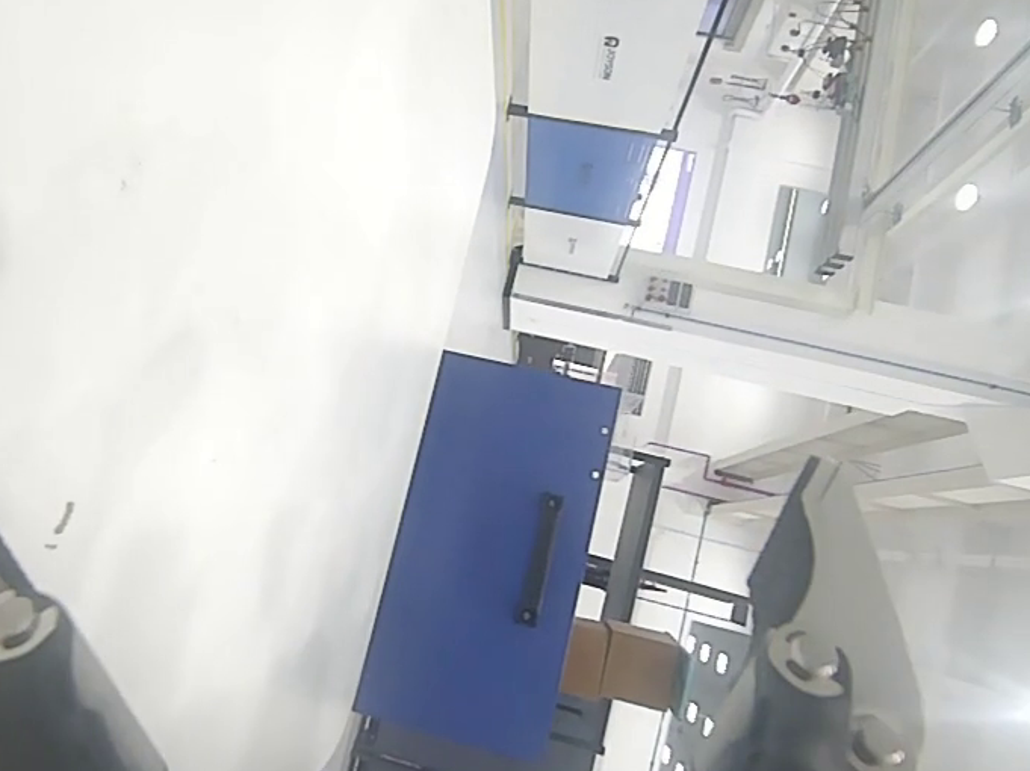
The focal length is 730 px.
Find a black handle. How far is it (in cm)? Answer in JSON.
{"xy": [552, 502], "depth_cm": 77.0}
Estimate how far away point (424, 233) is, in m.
0.493
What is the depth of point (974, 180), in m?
5.613
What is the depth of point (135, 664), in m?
0.223
